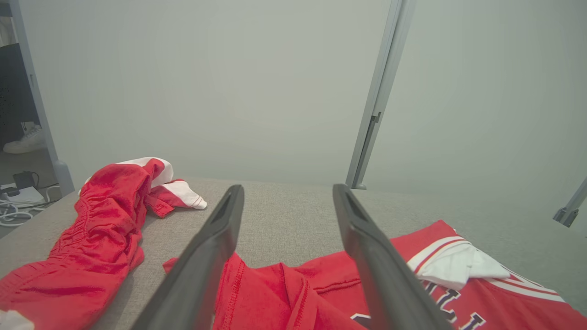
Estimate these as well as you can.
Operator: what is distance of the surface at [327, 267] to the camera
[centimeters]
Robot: 25.9 cm
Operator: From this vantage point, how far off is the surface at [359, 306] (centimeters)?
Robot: 22.8 cm
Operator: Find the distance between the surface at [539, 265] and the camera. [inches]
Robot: 12.6 in
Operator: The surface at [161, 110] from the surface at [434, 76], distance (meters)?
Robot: 0.831 m
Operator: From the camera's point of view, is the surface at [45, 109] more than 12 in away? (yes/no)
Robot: yes
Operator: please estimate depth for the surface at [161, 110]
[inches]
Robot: 26.1 in
